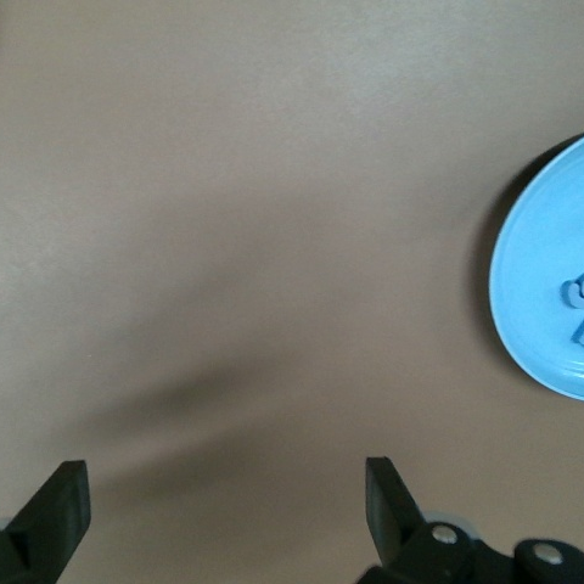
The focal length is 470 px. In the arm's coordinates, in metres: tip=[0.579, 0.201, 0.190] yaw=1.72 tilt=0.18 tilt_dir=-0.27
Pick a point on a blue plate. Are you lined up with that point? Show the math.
Blue plate: pixel (566, 279)
Where the gripper would land: (261, 301)
Gap right in the image ≈ 0.216 m
Gap up in the image ≈ 0.019 m
Image right, in the arm's axes = (cos(yaw), sin(yaw)) = (cos(1.72), sin(1.72)) = (-0.149, 0.989)
Image up, in the arm's axes = (-sin(yaw), cos(yaw)) = (-0.989, -0.149)
Move = gap right * image right + gap up * image up = 0.216 * (-0.149, 0.989) + 0.019 * (-0.989, -0.149) = (-0.051, 0.211) m
Target = tip + move = (0.579, 0.201) + (-0.051, 0.211) = (0.528, 0.412) m
Distance to move = sqrt((-0.051)^2 + 0.211^2) = 0.217 m
Lined up (within 0.02 m)? 0.217 >= 0.02, so no
